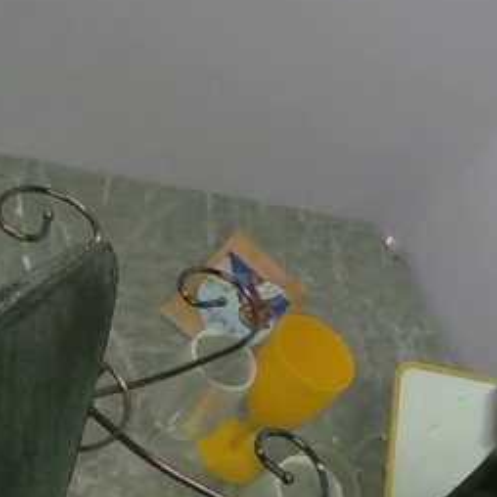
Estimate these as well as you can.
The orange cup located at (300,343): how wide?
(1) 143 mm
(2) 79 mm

(2)

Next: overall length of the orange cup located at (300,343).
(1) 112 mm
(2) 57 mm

(1)

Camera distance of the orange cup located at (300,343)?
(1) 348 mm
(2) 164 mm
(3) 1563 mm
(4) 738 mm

(4)

